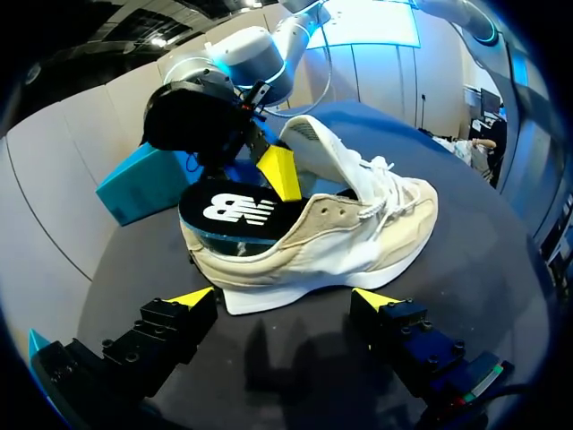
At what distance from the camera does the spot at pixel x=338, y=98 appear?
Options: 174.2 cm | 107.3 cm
174.2 cm
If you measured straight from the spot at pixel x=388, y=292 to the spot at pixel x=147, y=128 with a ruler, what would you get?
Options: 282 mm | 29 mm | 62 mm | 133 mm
282 mm
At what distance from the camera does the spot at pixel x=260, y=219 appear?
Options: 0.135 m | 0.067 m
0.135 m
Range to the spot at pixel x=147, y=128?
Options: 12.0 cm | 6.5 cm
12.0 cm
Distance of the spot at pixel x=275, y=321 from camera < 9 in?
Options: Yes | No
Yes
